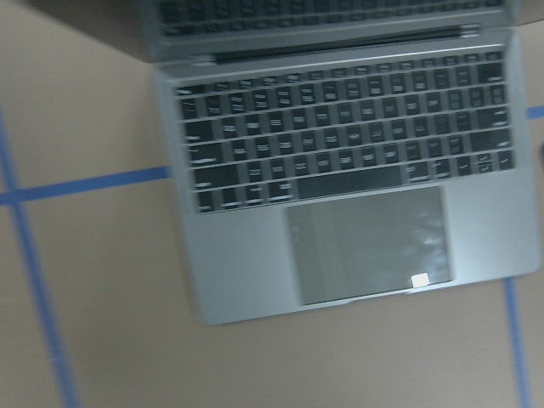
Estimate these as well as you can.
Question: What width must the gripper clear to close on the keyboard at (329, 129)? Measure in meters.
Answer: 0.101 m

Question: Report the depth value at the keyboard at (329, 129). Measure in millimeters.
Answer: Around 309 mm.

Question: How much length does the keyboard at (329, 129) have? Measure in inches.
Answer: Probably 10.2 in.

